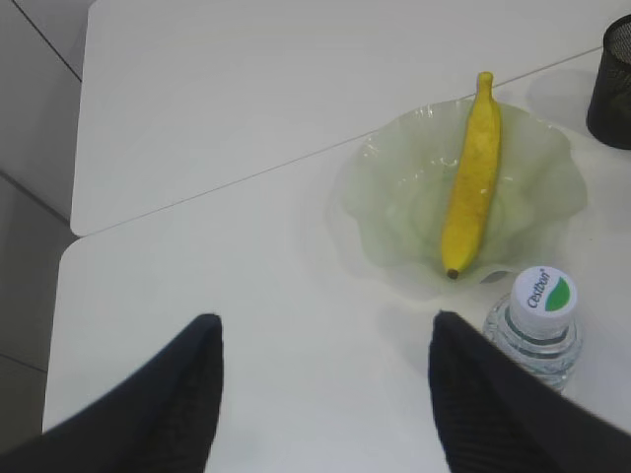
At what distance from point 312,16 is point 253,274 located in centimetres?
44.9

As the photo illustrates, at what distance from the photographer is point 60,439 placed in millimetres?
69

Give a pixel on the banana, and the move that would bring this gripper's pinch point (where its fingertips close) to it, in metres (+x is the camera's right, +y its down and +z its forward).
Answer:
(471, 178), offset (0.151, -0.073, 0.359)

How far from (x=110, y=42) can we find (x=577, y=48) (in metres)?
0.75

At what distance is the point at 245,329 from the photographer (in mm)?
493

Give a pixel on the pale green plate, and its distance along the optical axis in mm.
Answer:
(385,186), 518 mm

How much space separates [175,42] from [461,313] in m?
0.65

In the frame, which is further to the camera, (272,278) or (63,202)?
(63,202)

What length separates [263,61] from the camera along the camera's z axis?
0.73 meters

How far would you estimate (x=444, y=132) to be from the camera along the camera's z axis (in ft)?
1.72

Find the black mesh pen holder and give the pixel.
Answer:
[617, 90]

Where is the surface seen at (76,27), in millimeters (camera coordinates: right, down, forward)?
(-495, -400, 1010)

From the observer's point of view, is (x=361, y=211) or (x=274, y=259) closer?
(x=361, y=211)

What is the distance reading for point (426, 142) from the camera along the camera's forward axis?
0.53 meters

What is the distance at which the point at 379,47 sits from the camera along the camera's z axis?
2.227 feet

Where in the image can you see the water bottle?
(536,315)

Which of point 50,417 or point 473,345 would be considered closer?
point 473,345

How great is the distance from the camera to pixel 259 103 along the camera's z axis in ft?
2.23

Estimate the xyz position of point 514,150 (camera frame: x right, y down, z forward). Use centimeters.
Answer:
(20.0, -7.1, 49.2)

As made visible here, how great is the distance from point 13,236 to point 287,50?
931mm

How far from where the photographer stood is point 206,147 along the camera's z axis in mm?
659
